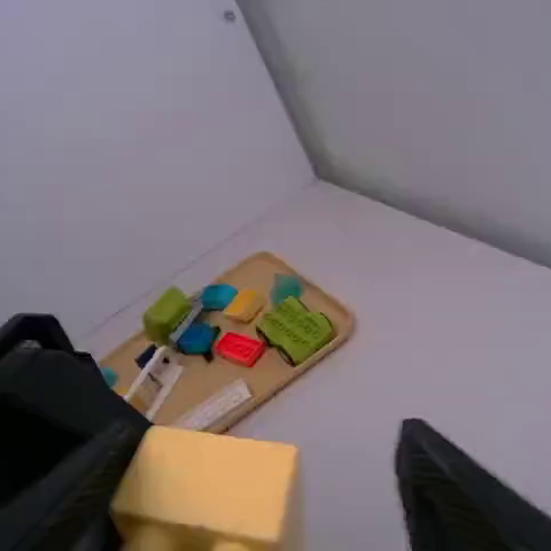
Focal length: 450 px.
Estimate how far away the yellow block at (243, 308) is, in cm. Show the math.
Actual size ≈ 4.6 cm
Edge pixels: (235, 319), (256, 292)
Size in the image = √((256 − 235)² + (319 − 292)²) = 34 px
Distance from the camera = focal length × actual size ÷ size in the image = 450 × 4.6 ÷ 34 = 60.9 cm
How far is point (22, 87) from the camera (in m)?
0.615
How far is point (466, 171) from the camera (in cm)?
49.4
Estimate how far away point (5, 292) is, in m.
0.708
